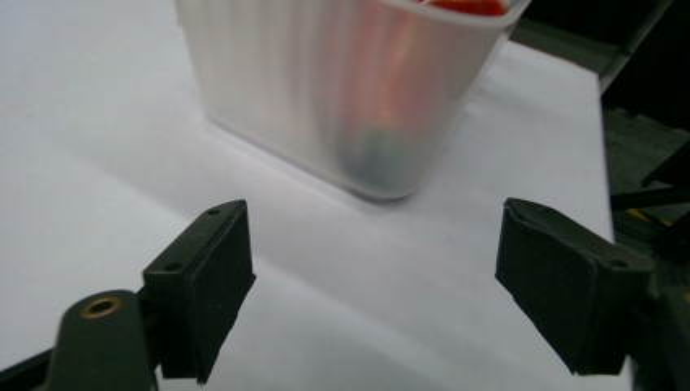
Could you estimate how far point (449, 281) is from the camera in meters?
0.156

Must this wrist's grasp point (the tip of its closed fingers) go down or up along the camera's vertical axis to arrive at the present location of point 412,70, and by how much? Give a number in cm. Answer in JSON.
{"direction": "up", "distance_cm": 4.8}

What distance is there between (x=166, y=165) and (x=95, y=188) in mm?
31

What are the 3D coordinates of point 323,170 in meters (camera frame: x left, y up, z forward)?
(0.011, 0.012, 0.178)

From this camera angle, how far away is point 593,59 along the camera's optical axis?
1.483 meters

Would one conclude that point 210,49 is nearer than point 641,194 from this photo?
Yes

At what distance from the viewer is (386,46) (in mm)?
116

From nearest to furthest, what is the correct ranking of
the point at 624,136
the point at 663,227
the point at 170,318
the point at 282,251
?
the point at 170,318, the point at 282,251, the point at 663,227, the point at 624,136

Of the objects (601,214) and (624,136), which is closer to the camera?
(601,214)

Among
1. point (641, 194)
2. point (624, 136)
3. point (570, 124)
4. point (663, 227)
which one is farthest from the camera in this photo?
point (624, 136)

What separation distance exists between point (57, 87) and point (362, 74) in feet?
0.598

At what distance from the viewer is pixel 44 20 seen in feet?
0.798

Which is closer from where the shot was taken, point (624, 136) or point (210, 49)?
point (210, 49)

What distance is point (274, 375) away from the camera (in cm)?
11.6

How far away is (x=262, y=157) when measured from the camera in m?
0.189

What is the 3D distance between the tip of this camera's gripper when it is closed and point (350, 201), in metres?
0.067

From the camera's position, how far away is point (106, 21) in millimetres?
260

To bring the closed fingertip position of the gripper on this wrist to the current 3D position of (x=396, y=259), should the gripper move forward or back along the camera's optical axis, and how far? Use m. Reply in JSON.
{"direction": "forward", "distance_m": 0.046}

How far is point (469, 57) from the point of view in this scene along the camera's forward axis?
11.4 centimetres

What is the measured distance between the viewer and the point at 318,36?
0.412 ft

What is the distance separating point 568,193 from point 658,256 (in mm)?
1388

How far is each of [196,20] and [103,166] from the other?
80mm

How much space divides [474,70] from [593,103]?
0.874 feet

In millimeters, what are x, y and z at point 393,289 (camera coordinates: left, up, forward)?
(-20, -39, 148)

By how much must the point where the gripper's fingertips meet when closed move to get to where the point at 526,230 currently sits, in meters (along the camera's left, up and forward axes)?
(-0.035, -0.002, -0.028)

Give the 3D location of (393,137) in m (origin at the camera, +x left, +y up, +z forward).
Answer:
(-0.020, 0.023, 0.143)

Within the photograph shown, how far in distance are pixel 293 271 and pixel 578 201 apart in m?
0.179
